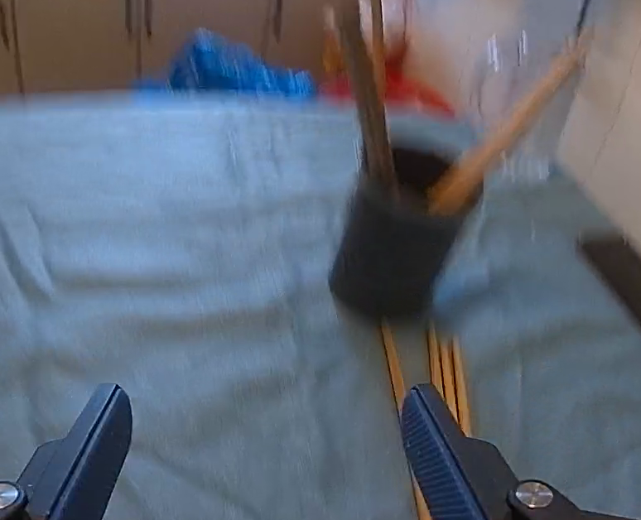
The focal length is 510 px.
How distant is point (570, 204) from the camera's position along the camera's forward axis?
1.752 ft

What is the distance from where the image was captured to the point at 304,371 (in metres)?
0.299

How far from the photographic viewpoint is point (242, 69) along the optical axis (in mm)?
866

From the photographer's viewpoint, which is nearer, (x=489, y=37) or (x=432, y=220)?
(x=432, y=220)

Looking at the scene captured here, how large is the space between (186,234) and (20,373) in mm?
167

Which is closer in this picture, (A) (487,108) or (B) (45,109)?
(B) (45,109)

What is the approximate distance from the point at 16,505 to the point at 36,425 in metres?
0.201

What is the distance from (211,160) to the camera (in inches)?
18.40

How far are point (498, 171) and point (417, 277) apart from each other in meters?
0.296

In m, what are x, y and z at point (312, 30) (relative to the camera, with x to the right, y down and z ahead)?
(-0.012, -0.679, 1.403)

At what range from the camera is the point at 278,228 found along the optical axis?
0.401 metres

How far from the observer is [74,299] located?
305 millimetres

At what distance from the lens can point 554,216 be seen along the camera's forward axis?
50.6 cm

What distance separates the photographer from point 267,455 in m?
0.251

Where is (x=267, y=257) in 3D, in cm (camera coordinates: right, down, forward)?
(-3.9, -0.2, 37.2)

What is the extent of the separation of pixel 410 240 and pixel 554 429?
0.157 metres

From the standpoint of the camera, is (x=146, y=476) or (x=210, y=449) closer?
(x=146, y=476)

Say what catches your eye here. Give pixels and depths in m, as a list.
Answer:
- light blue cloth (148,289): 0.325 m
- dark round holder (392,252): 0.306 m
